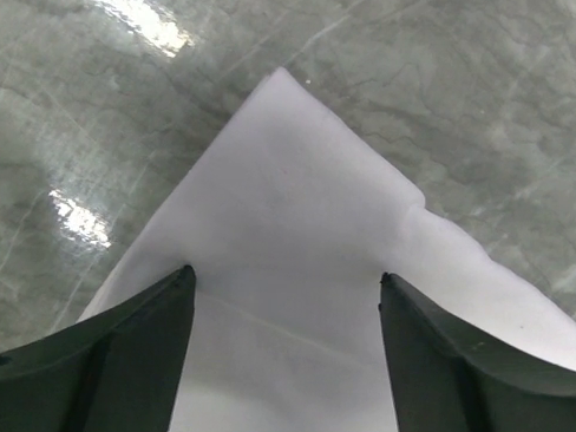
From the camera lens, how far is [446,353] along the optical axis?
82 mm

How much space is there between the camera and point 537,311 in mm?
183

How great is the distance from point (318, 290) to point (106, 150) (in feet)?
0.270

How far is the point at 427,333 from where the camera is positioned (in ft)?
0.305

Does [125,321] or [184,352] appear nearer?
[125,321]

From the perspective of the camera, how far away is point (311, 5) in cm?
14.1

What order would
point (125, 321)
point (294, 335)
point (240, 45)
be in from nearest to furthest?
point (125, 321)
point (240, 45)
point (294, 335)

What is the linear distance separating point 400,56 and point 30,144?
0.117m

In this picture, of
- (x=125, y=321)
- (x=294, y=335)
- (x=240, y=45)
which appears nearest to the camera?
(x=125, y=321)

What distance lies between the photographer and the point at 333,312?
0.540 ft

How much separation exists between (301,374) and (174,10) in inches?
5.09

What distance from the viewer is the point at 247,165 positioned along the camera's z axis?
14.8 cm

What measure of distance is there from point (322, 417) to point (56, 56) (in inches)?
6.03

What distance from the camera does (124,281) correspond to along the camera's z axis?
0.498 ft

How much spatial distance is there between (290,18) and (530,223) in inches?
4.62

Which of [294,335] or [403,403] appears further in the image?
[294,335]

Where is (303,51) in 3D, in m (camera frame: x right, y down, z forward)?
(0.005, -0.051, 0.144)

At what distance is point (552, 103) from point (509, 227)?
0.047 m

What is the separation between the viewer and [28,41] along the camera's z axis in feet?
0.427

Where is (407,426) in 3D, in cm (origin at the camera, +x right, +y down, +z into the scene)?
(2.9, 5.1, 10.8)

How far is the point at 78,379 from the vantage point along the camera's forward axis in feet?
0.251

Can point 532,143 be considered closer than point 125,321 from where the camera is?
No

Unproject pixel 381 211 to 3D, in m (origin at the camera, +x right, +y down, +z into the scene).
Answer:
(0.032, -0.001, 0.158)
